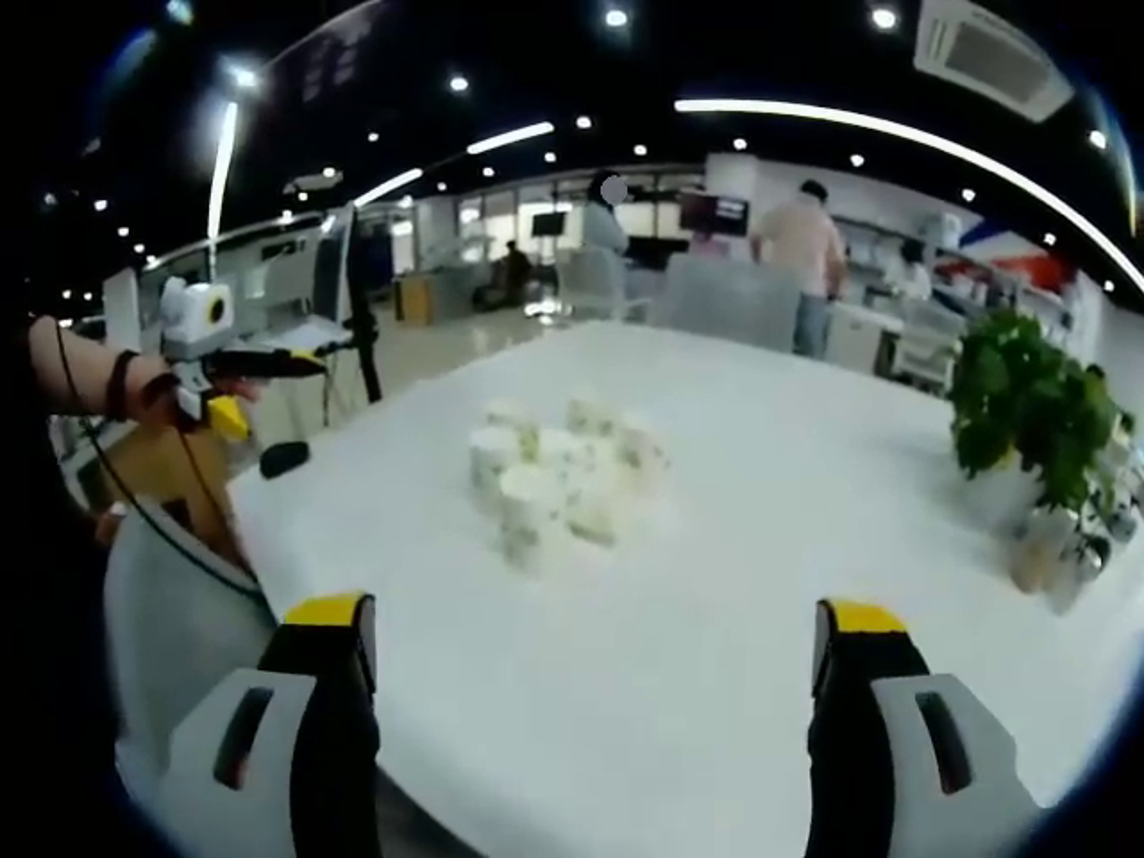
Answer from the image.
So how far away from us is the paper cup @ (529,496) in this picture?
Around 29.9 cm.
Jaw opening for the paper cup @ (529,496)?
Around 5.0 cm across.
